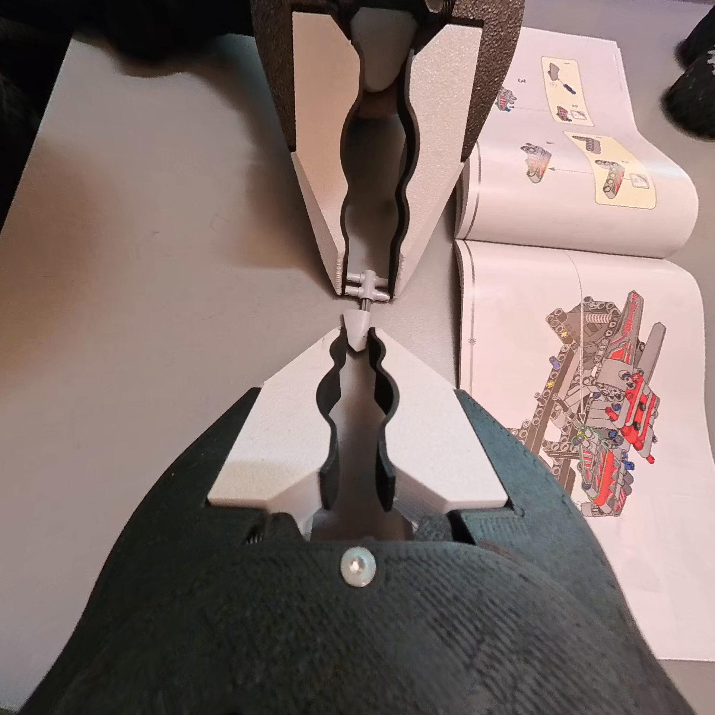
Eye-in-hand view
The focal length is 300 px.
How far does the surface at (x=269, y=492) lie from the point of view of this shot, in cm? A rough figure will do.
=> 6
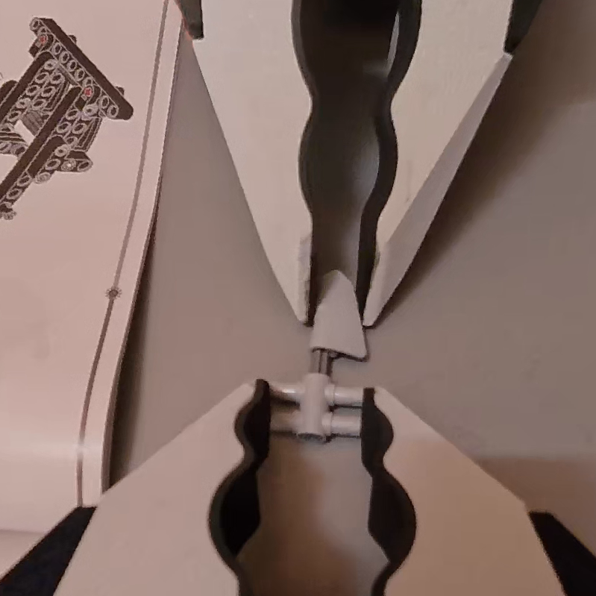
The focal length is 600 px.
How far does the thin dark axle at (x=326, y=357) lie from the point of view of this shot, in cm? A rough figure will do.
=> 16
